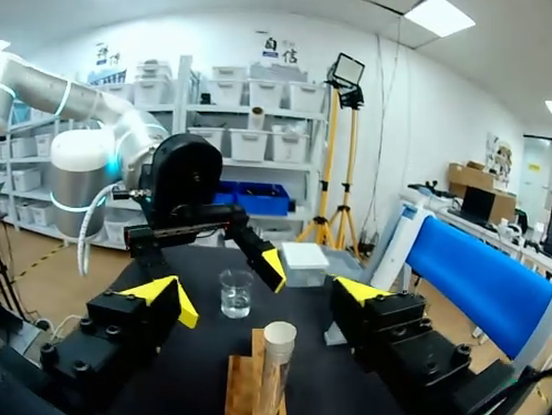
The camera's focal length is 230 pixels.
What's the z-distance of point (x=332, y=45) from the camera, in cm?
207cm from the camera.

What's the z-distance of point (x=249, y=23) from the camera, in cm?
191cm from the camera.

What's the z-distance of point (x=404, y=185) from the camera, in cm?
258cm from the camera.

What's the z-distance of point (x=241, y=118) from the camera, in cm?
207cm from the camera.

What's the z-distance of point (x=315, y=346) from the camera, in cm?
37cm from the camera.

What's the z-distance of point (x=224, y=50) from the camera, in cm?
196cm from the camera.

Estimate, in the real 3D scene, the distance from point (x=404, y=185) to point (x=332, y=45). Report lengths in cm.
That's roughly 184cm.

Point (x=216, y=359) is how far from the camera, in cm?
About 32cm.

